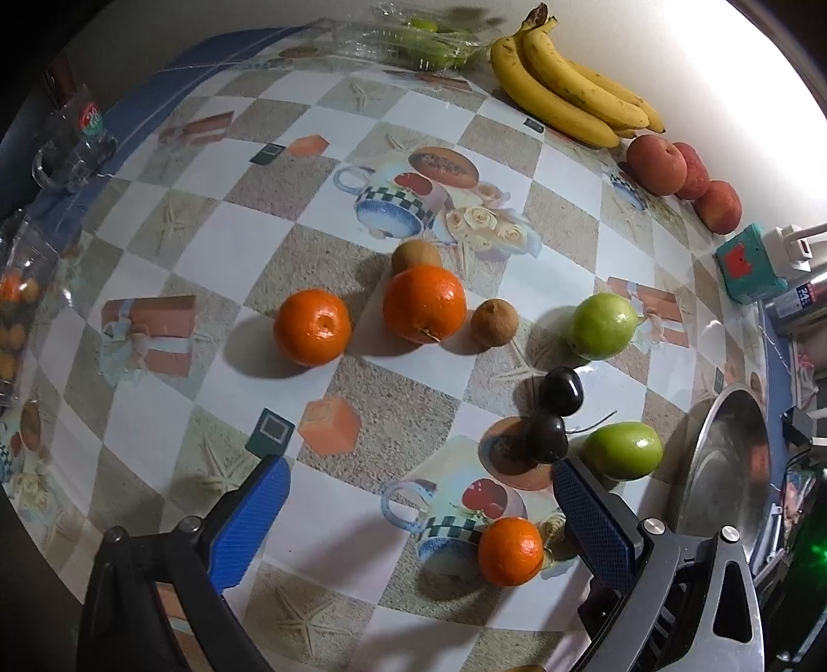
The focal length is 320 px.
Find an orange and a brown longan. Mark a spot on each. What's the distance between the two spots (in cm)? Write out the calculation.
Orange: pixel (510, 550), depth ≈ 12.3 cm
Brown longan: pixel (493, 321), depth ≈ 15.8 cm
Gap across the image ≈ 10.7 cm
Depth gap = 15.8 - 12.3 = 3.5 cm
Distance = sqrt(gap across the image^2 + depth gap^2) = sqrt(10.7^2 + 3.5^2) = 11.3 cm
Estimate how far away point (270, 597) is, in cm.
12.6
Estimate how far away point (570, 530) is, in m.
0.161
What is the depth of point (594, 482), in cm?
8.6
